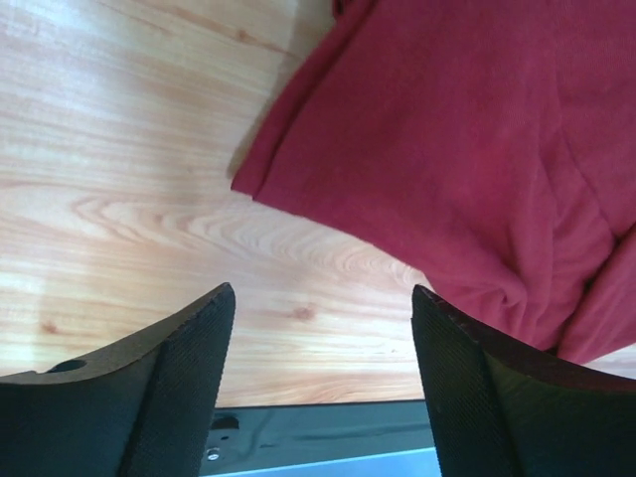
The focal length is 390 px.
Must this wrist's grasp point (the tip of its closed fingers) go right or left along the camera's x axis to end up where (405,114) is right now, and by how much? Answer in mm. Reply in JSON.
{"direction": "right", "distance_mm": 35}

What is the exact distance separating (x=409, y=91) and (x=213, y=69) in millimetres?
75

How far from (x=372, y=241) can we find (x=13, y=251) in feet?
0.51

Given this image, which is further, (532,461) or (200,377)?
(200,377)

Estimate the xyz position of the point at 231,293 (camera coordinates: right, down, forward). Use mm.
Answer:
(-35, 20, 146)

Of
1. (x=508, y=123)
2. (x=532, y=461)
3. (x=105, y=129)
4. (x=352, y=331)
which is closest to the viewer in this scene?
(x=532, y=461)

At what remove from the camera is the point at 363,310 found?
251 mm

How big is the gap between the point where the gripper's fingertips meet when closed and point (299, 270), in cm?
6.2

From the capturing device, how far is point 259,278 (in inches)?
8.08

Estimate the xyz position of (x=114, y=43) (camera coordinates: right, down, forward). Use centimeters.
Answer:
(-6.4, -6.0, 11.7)

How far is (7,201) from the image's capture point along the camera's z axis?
0.14 meters

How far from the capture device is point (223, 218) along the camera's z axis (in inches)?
6.79

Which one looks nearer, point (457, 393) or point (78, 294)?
point (457, 393)

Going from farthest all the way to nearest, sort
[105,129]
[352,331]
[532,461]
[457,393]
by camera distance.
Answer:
[352,331]
[105,129]
[457,393]
[532,461]

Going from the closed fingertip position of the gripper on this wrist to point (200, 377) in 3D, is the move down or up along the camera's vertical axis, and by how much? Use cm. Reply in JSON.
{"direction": "down", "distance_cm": 1.8}

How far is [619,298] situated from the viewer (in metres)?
0.29

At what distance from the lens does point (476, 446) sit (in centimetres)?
8.7

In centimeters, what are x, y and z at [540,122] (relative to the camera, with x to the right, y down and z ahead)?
(10.1, -5.6, 18.1)

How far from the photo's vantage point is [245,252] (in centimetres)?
19.0

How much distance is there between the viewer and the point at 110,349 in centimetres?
8.5

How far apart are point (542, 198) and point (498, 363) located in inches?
6.57

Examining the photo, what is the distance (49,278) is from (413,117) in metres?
0.17

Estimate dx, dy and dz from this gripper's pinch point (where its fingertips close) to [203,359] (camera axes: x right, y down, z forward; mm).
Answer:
(-34, 14, -38)

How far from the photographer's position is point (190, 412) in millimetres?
102

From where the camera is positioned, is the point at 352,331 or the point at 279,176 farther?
the point at 352,331

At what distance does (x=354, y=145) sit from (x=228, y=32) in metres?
0.06

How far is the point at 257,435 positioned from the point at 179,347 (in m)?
0.28
